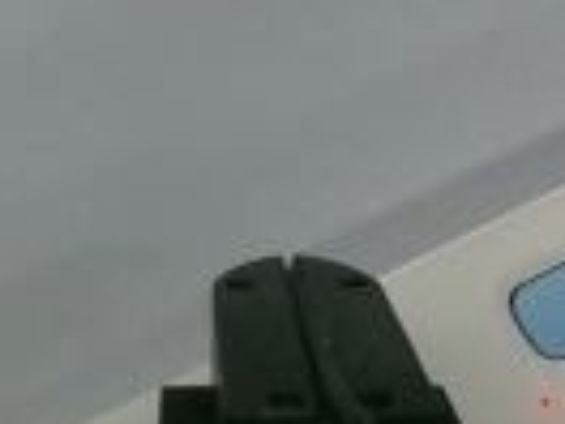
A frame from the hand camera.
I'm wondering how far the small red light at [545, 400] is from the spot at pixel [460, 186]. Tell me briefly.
Straight-line distance, the spot at pixel [460, 186] to the small red light at [545, 400]: 0.055 m.

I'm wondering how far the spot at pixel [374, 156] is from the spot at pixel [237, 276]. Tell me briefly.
Straight-line distance, the spot at pixel [237, 276] to the spot at pixel [374, 156]: 0.064 m.

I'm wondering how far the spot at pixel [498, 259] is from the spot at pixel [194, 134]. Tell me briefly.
Straight-line distance, the spot at pixel [194, 134] to the spot at pixel [498, 259]: 0.068 m.

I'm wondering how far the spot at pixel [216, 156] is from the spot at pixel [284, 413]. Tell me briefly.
Straight-line distance, the spot at pixel [284, 413] to the spot at pixel [216, 156]: 0.097 m.

